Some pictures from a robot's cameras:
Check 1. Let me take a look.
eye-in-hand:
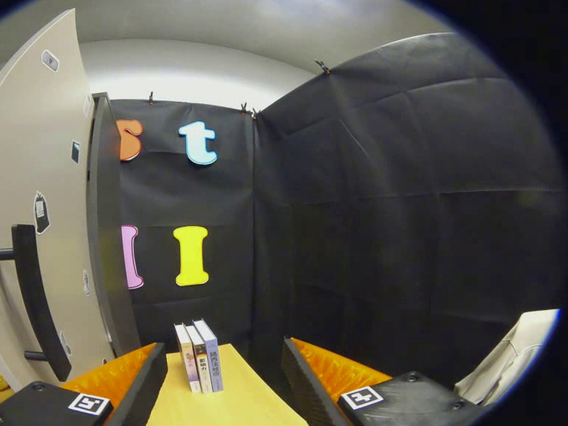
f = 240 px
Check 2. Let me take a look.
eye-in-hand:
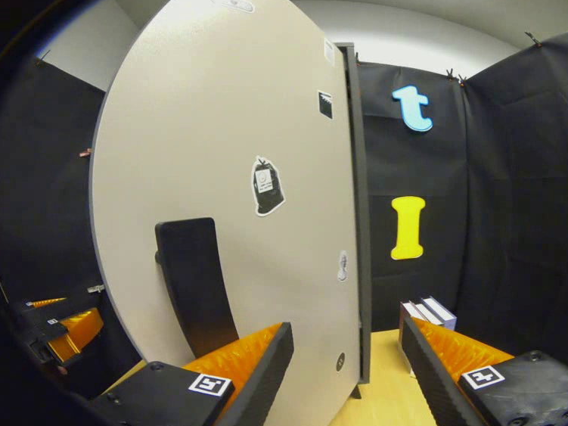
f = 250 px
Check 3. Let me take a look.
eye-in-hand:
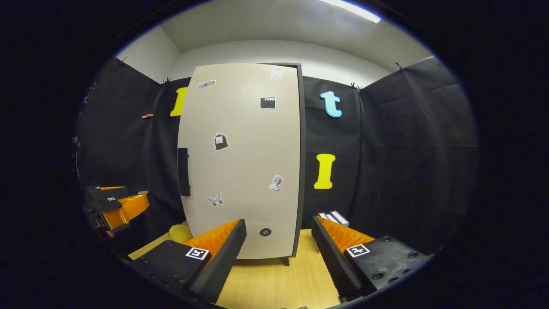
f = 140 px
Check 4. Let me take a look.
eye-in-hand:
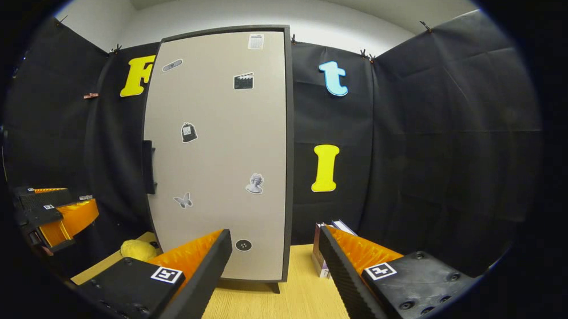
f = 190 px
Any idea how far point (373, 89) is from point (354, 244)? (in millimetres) 1209 millimetres
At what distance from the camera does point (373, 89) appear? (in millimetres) 1023 millimetres
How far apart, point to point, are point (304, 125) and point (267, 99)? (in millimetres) 617 millimetres
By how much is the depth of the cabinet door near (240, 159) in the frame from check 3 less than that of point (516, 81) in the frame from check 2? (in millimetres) 111 millimetres
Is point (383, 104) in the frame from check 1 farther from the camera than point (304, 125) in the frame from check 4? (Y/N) N
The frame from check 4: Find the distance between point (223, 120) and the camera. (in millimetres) 356 millimetres
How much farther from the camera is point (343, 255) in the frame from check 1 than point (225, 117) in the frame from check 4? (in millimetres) 383 millimetres
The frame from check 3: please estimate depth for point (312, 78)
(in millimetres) 952 millimetres
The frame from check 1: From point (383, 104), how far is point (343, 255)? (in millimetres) 549 millimetres
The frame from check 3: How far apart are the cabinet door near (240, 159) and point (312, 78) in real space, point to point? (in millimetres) 1058 millimetres
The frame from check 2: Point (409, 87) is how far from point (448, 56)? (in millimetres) 481 millimetres
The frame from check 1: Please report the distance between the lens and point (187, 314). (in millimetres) 907 millimetres
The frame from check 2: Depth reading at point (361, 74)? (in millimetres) 880 millimetres
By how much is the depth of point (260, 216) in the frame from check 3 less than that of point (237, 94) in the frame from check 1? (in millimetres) 918 millimetres
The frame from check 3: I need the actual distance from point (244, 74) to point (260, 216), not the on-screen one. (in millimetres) 458 millimetres
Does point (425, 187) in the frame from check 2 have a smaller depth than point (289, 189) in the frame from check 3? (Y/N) N
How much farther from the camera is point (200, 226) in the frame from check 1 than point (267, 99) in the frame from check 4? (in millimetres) 637 millimetres
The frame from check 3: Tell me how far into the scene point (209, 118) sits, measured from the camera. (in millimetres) 301 millimetres
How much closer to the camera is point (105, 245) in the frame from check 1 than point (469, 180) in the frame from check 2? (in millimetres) 482 millimetres
